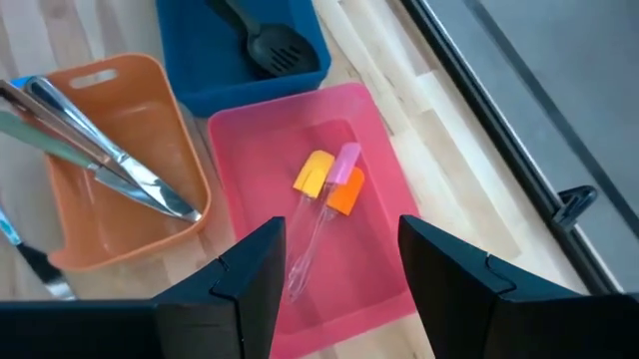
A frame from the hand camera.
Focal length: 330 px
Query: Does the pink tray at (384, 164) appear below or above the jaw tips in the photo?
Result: The pink tray at (384, 164) appears above the jaw tips in the photo.
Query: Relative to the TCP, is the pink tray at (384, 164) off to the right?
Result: yep
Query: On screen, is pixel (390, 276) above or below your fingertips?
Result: Pixel (390, 276) appears below the fingertips in the image.
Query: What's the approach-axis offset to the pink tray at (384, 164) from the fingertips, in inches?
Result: Around 10.2 inches to go.
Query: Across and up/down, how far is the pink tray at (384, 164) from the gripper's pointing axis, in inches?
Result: Move the gripper 2.6 inches to the right and 2.4 inches down.
